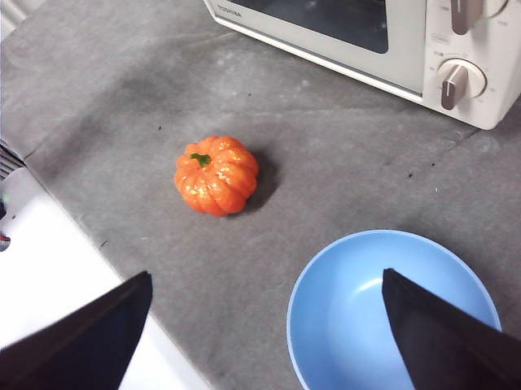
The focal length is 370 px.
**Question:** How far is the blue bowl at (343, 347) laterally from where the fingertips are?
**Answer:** 5.8 centimetres to the right

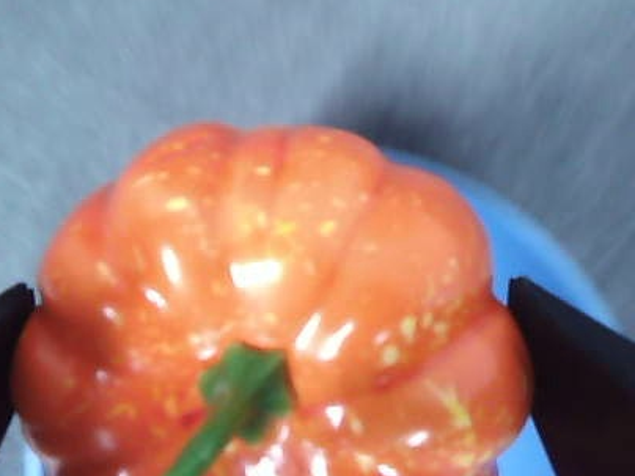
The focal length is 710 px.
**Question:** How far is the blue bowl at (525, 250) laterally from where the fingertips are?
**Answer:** 6.0 centimetres to the right

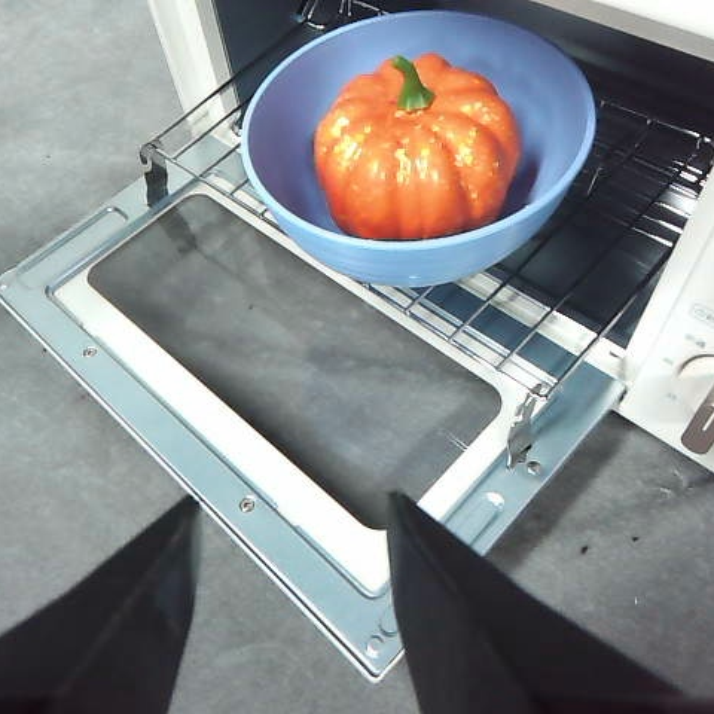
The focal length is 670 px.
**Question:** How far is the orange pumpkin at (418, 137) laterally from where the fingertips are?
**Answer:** 4.7 centimetres to the right

